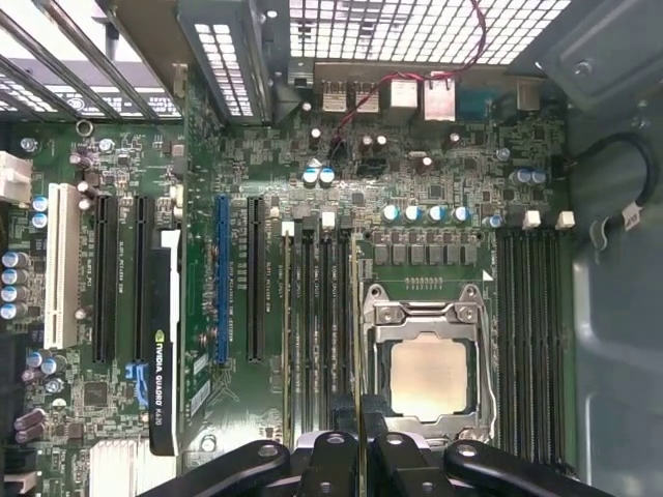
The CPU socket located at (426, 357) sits 9.0 in from the camera.
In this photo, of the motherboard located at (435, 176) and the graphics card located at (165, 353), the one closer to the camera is the graphics card.
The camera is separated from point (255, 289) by 9.0 in.
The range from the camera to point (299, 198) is 9.2 in.
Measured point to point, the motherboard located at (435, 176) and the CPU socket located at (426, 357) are 4.1 in apart.
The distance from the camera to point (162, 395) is 6.2 in.
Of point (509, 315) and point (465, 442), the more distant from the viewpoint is point (509, 315).
